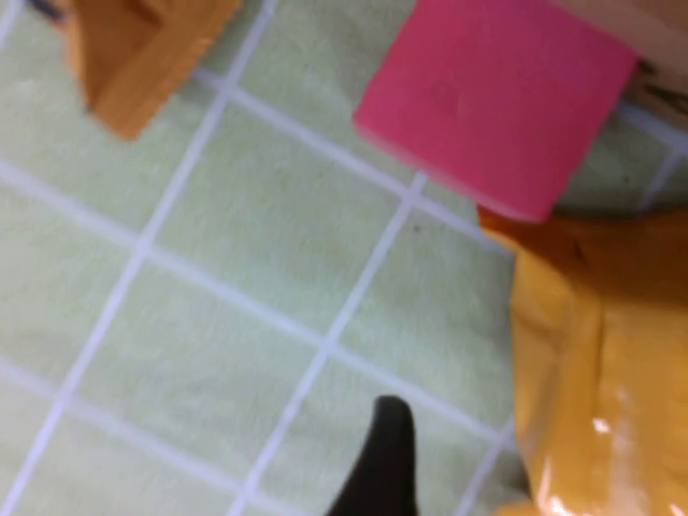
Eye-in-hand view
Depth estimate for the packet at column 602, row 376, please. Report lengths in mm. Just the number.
130

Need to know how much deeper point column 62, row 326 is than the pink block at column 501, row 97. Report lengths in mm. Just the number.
43

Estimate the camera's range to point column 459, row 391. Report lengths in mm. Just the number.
164

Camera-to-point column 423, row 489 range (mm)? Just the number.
167

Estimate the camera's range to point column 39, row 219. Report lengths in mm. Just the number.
155

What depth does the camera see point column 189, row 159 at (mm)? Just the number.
155

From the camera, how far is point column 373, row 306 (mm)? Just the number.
161

